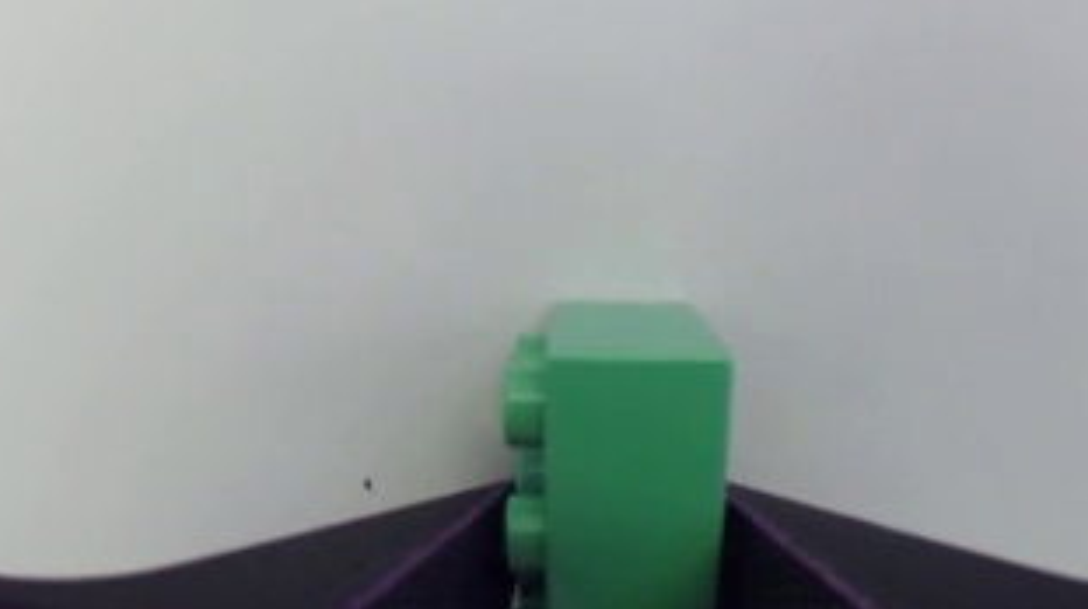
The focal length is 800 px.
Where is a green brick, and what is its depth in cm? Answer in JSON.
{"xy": [620, 379], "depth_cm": 8.6}
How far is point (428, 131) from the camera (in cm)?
10.4
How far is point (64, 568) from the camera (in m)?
0.113
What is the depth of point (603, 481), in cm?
8.8
